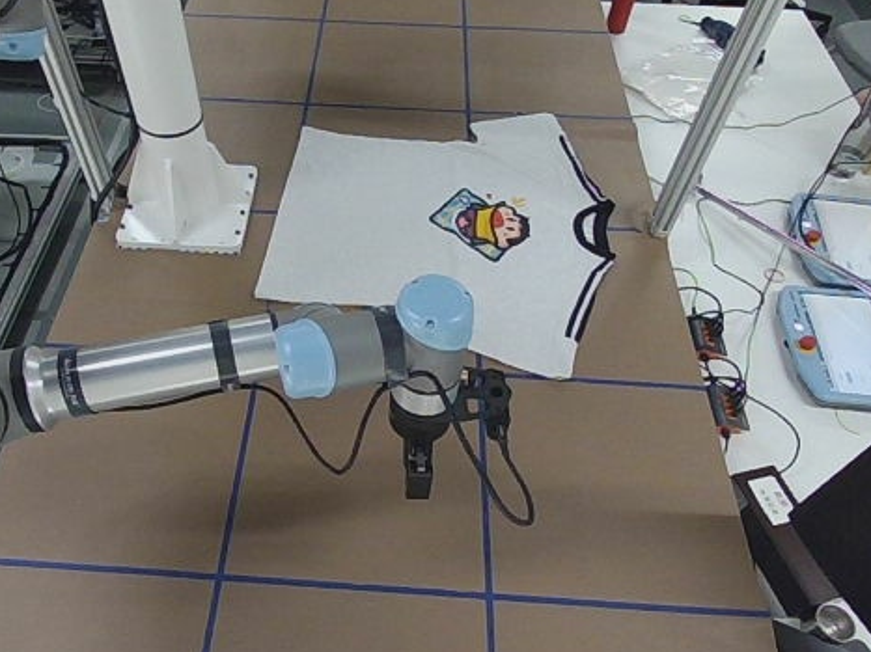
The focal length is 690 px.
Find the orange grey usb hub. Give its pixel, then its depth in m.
(707, 334), 1.381 m
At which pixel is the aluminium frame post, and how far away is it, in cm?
(733, 81), 114.1 cm
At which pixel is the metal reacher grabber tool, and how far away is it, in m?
(782, 235), 1.559 m
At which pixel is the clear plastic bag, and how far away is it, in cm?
(677, 77), 196.9 cm
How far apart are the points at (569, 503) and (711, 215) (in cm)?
94.9
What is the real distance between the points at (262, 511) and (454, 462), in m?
0.322
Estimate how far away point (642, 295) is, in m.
1.348
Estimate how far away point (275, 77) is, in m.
1.781
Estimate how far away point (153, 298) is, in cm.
134.3
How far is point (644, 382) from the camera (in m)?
1.228
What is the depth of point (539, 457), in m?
1.143
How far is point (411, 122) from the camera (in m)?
1.678
